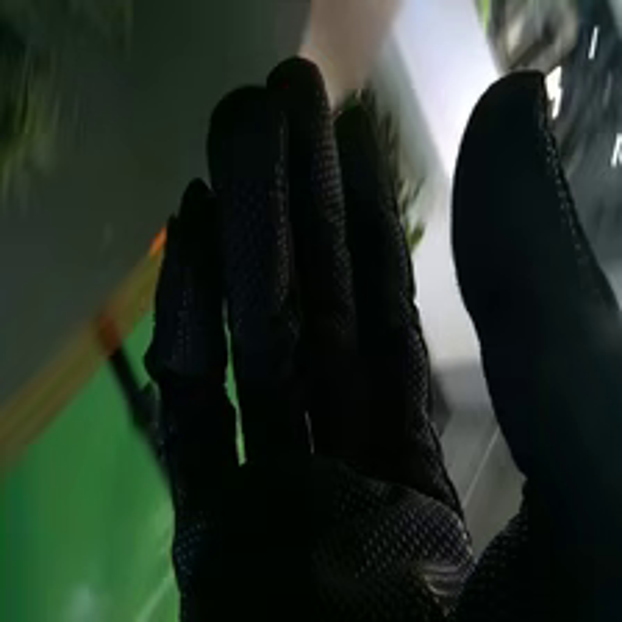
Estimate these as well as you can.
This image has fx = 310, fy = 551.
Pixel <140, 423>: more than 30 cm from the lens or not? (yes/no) Yes.
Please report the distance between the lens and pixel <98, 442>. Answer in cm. Around 40.2 cm.
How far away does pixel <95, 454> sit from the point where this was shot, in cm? Around 40.1 cm.
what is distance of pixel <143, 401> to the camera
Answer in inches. Around 16.7 in.
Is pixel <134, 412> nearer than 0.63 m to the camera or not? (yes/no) Yes.
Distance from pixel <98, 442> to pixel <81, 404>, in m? Around 0.034 m.
